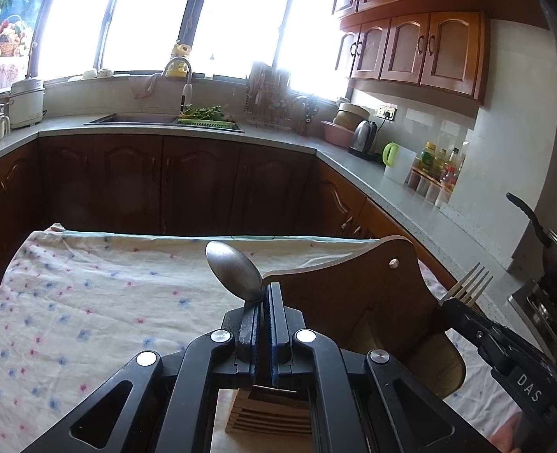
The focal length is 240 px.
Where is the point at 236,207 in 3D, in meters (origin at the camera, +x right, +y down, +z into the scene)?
(-0.208, -0.097, 1.179)

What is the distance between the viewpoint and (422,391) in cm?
4.8

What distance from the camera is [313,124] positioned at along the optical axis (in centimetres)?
148.3

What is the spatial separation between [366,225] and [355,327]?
0.658m

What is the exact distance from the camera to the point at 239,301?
288mm

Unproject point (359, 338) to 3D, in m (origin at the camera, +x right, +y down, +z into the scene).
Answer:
(0.056, 0.075, 0.143)

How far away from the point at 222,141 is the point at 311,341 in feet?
3.387

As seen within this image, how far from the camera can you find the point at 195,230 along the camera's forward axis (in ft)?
3.897

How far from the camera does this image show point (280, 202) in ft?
4.020

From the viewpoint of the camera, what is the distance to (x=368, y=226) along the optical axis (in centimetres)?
74.8

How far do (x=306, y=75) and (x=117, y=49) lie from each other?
1446 millimetres

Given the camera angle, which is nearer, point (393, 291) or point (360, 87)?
point (393, 291)

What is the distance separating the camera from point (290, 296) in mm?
139

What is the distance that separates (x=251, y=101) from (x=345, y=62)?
2.325 feet

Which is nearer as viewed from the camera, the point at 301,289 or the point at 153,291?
the point at 301,289

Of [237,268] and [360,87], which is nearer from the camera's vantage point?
[237,268]

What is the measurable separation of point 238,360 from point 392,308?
0.376 feet

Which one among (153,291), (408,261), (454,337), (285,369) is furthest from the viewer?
(454,337)

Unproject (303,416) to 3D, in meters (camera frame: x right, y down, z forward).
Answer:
(0.017, 0.109, 0.106)

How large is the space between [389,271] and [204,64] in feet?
5.492

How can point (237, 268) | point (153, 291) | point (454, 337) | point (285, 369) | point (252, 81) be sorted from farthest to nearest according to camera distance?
point (252, 81), point (454, 337), point (153, 291), point (237, 268), point (285, 369)

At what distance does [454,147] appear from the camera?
2.819ft

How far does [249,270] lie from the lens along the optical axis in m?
0.102
